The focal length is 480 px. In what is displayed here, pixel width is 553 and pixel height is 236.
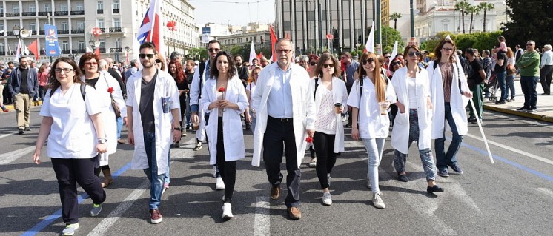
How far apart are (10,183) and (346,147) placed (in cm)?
567

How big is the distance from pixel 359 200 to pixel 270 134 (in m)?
1.39

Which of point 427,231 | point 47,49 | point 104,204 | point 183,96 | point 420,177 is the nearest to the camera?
point 427,231

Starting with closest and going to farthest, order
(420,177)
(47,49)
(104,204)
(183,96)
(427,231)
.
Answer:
(427,231)
(104,204)
(420,177)
(183,96)
(47,49)

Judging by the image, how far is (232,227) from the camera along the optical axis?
15.5 ft

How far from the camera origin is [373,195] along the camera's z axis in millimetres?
5438

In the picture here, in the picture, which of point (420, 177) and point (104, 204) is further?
point (420, 177)

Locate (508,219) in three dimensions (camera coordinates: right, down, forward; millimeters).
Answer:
(2300, 1008, 4758)

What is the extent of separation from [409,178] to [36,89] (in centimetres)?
1153

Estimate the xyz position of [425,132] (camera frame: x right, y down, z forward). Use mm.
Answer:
(1895, 179, 6078)

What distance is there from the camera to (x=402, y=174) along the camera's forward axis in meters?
6.54

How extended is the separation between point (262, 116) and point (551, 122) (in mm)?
9562

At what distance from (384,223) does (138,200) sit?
2.90 metres

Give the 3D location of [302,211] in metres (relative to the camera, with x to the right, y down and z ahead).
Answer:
(0.28, 1.02, 5.22)

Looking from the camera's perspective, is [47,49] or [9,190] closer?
[9,190]

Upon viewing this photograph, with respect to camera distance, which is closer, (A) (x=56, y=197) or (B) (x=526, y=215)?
(B) (x=526, y=215)

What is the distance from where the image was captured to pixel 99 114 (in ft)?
15.6

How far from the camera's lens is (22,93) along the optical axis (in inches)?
511

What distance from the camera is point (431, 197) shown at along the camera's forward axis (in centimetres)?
566

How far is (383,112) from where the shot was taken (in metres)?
5.62

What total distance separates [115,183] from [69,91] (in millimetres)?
2383

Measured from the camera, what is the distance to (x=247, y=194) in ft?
19.5

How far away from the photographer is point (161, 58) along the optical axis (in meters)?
6.15
